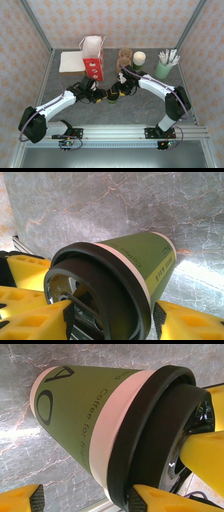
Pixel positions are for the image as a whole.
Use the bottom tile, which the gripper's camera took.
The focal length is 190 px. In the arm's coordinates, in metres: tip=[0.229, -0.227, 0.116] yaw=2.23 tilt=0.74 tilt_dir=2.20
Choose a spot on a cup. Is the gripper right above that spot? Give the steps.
Cup: at (77, 412)
Going straight down, the gripper lands at: (3, 422)
Error right in the picture ≈ 0.018 m
Error up in the picture ≈ 0.029 m
Picture right, in the arm's axes = (cos(yaw), sin(yaw)) = (cos(2.23), sin(2.23)) = (-0.612, 0.790)
Picture up, in the arm's axes = (-sin(yaw), cos(yaw)) = (-0.790, -0.612)
Move = error right × picture right + error up × picture up = 0.018 × (-0.612, 0.790) + 0.029 × (-0.790, -0.612) = (-0.034, -0.004) m
New position = tip + move = (0.229, -0.227) + (-0.034, -0.004) = (0.195, -0.231) m
Distance to move = √((-0.034)² + (-0.004)²) = 0.034 m
Lined up (within 0.02 m)? 0.034 ≥ 0.02, so no
